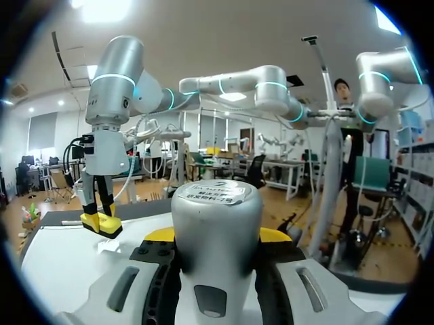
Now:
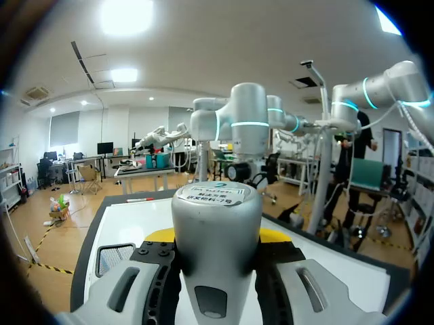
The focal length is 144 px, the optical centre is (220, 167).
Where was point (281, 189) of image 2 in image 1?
[266, 195]
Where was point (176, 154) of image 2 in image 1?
[153, 159]
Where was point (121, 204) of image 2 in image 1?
[55, 226]
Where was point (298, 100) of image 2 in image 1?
hidden
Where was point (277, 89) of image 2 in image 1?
hidden
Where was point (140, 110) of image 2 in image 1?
hidden
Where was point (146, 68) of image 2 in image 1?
hidden
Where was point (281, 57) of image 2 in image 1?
[268, 52]
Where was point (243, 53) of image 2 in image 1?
[226, 47]
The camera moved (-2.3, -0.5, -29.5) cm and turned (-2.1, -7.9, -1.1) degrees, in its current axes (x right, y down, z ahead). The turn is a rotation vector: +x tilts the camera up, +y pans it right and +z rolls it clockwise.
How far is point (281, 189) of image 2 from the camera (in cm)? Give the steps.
Same point in image 1: (266, 195)
Lens distortion: small
With the camera's turn undone = (266, 195) rotated by (2.1, 7.9, 1.1) degrees = (288, 192)
Shift in x = 288 − 281 = 7 px, too small to triangulate
Depth ≈ 313.8 cm
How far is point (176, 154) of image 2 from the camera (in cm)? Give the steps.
Same point in image 1: (153, 159)
Lens distortion: too large to triangulate
Depth ≈ 462.1 cm
